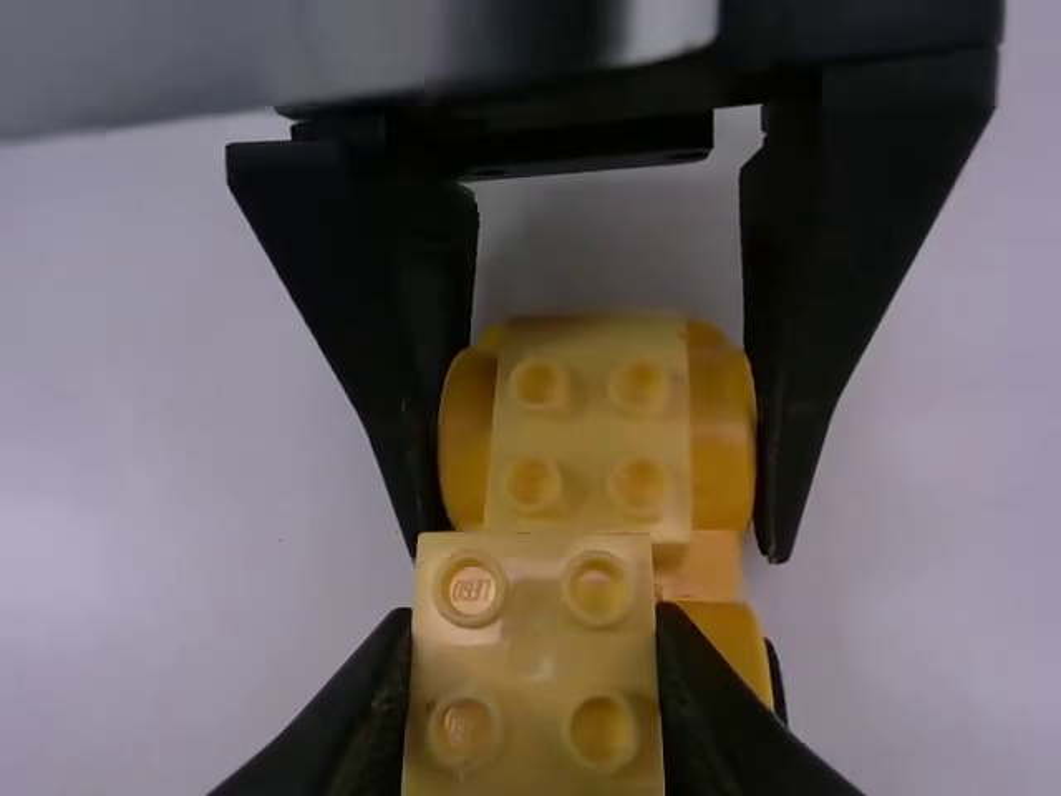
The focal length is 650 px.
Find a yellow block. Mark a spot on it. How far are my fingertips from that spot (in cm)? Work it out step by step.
Where the fingertips would meet: at (537, 644), depth ≈ 9.5 cm
Yellow block: at (532, 689), depth ≈ 8.0 cm
Ahead = object depth - fingertip depth = 8.0 - 9.5 = -1.5 cm
Right of the fingertips ≈ -0.1 cm
Down from the fingertips ≈ 0.0 cm
Total distance = √(ahead² + right² + down²) = √((-1.5)² + (-0.1)² + 0.0²) = 1.5 cm
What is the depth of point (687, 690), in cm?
6.9
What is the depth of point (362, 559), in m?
0.137
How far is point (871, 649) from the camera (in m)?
0.124
